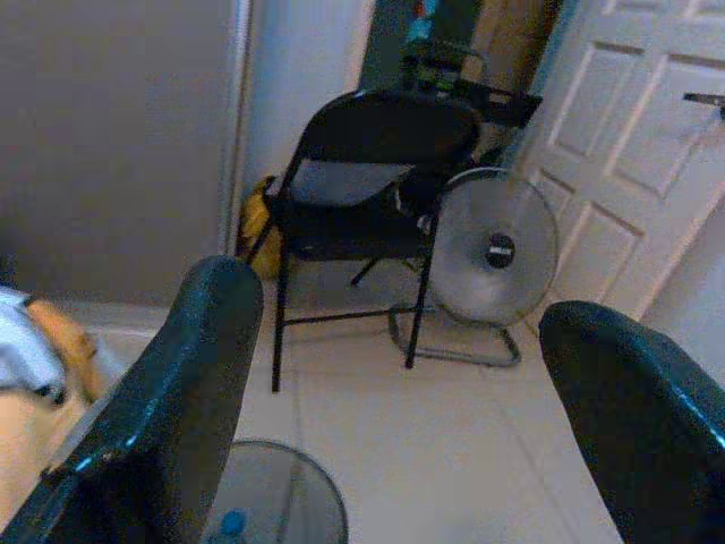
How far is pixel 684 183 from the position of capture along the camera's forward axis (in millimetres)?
1122

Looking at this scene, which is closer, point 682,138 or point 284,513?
point 284,513

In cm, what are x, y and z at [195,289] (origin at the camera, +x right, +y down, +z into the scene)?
(-3.2, 0.3, 8.6)

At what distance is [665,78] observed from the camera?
120.1 cm

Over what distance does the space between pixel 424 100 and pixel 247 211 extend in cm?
61.3

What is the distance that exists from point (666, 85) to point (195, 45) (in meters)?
1.151

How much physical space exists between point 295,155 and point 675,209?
934 mm

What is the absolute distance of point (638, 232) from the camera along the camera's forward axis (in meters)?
1.222

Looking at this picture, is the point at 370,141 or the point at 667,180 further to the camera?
the point at 667,180

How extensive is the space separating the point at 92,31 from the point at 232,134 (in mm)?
291

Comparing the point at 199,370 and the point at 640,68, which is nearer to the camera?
the point at 199,370

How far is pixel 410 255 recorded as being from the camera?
113.0 centimetres

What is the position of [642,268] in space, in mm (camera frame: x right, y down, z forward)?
(720, -8, 1202)

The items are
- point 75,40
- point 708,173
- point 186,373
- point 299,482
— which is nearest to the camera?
point 186,373

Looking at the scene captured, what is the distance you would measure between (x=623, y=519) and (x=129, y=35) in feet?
3.319

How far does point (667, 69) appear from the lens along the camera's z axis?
1.197m

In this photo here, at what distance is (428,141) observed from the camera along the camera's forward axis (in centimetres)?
98.8

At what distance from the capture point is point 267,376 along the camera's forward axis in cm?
108.7

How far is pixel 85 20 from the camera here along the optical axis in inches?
32.24

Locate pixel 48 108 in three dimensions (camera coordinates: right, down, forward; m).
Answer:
(-0.593, -0.303, 0.857)

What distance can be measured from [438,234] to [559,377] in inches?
45.44

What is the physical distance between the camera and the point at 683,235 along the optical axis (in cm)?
112.3

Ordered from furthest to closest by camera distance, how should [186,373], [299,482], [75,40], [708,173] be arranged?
[708,173] > [75,40] > [299,482] > [186,373]
